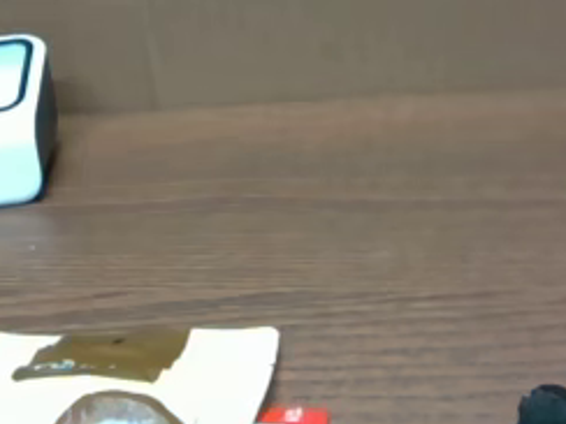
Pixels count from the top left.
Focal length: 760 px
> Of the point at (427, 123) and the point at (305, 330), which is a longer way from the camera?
The point at (427, 123).
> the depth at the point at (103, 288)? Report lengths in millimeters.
Around 427 millimetres.
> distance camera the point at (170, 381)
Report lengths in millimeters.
Around 328 millimetres.
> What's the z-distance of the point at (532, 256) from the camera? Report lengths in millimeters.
Around 432 millimetres.
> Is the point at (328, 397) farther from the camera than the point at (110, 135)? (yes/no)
No.
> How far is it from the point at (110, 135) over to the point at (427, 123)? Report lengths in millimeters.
Around 250 millimetres.
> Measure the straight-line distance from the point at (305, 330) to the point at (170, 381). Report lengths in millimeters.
Around 86 millimetres.
